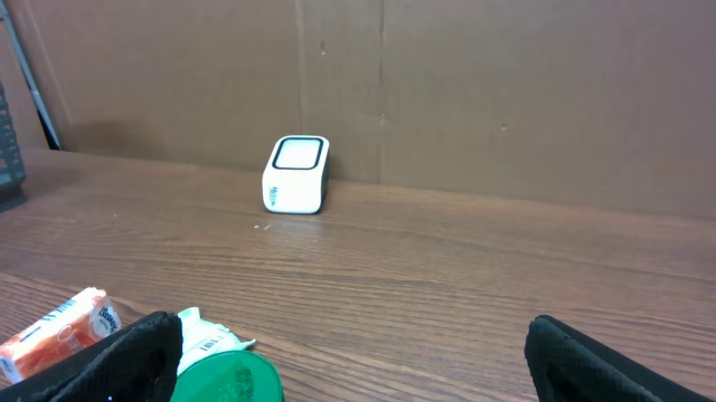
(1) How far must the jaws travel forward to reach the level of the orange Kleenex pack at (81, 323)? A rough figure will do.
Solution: 11 centimeters
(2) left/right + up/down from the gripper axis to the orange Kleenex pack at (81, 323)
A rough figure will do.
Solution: left 18 centimeters and down 10 centimeters
